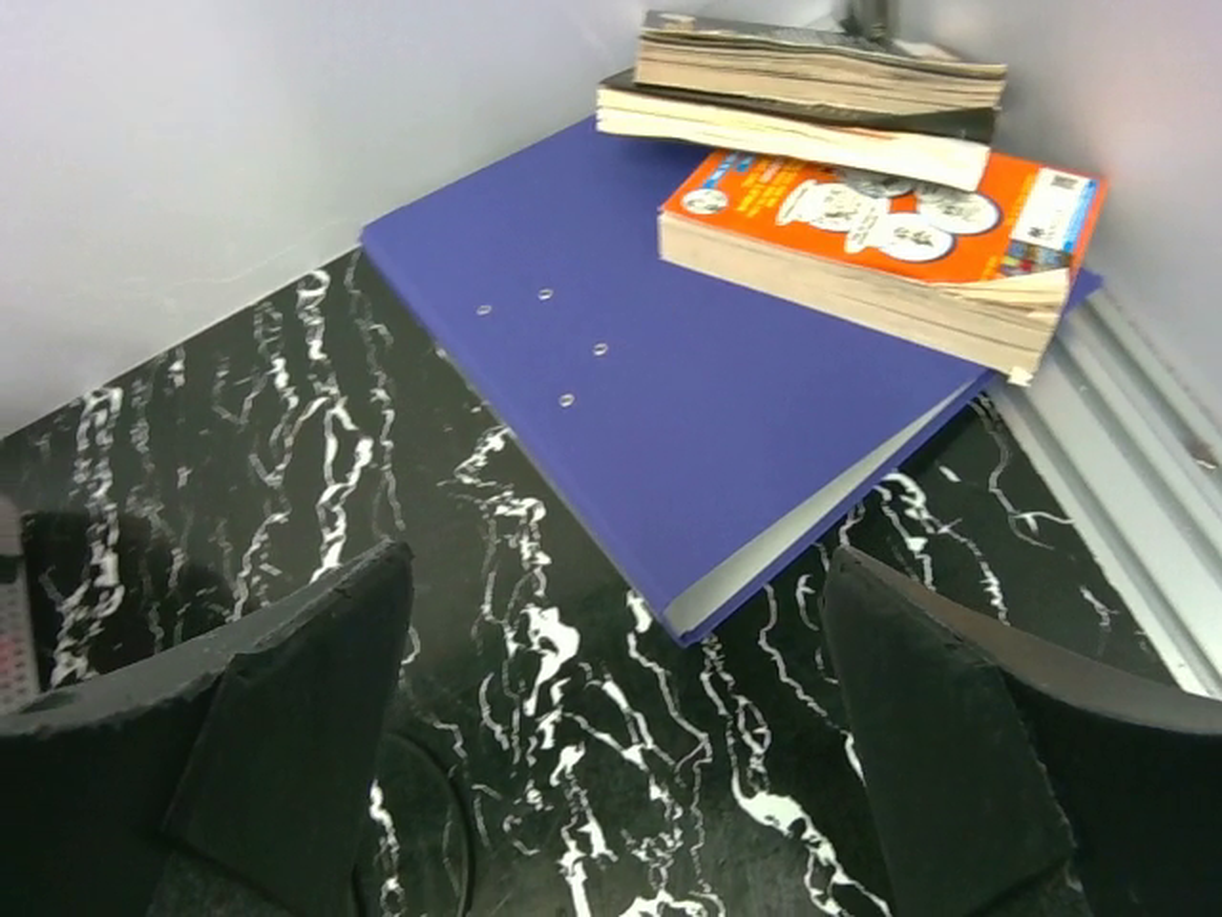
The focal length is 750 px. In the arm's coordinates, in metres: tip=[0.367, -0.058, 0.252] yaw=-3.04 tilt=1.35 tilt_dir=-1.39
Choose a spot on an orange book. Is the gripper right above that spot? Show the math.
Orange book: at (936, 266)
Going straight down, the gripper lands at: (780, 722)
Offset right in the image ≈ 0.103 m
Offset up in the image ≈ 0.192 m
Image right, in the arm's axes = (cos(yaw), sin(yaw)) = (cos(-3.04), sin(-3.04)) = (-0.995, -0.101)
Image up, in the arm's axes = (-sin(yaw), cos(yaw)) = (0.101, -0.995)
Move = offset right × image right + offset up × image up = 0.103 × (-0.995, -0.101) + 0.192 × (0.101, -0.995) = (-0.083, -0.201) m
Goal = tip + move = (0.367, -0.058) + (-0.083, -0.201) = (0.284, -0.259) m
Length of the move = √((-0.083)² + (-0.201)²) = 0.217 m
Lined up (within 0.02 m)? 0.217 ≥ 0.02, so no
